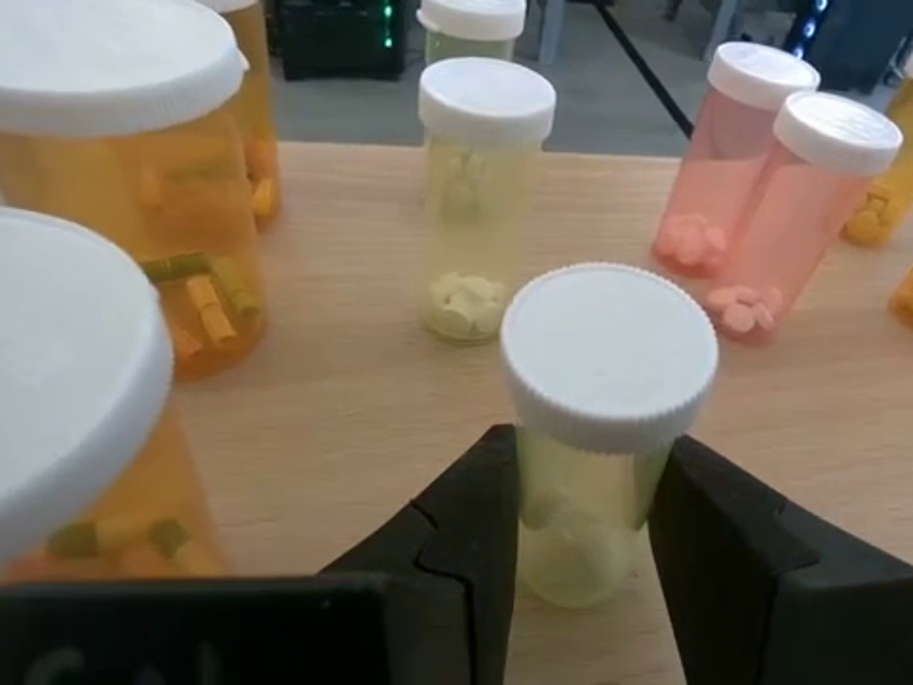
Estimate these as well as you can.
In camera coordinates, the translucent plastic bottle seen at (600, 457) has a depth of eight centimetres.
